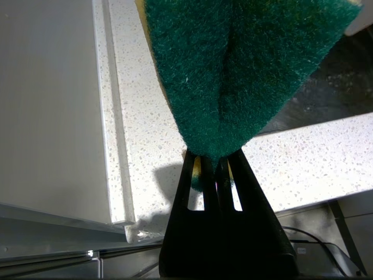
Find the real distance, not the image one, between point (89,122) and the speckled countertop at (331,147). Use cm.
30.5 cm.
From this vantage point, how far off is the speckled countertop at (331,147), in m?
0.335 m.
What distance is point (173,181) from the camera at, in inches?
12.5 in.
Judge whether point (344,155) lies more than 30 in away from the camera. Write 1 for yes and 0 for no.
0
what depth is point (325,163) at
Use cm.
32.5 cm.
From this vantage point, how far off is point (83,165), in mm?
222 mm.
